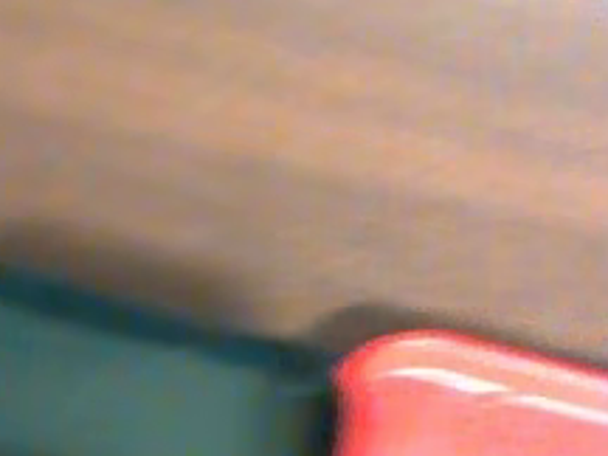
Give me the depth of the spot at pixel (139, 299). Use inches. It's about 16.0in away.
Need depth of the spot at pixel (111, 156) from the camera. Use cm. Depth: 42.5cm.
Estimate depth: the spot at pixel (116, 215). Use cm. Looks like 41.7cm.
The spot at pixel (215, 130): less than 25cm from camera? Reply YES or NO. NO.
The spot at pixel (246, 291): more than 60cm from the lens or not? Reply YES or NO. NO.
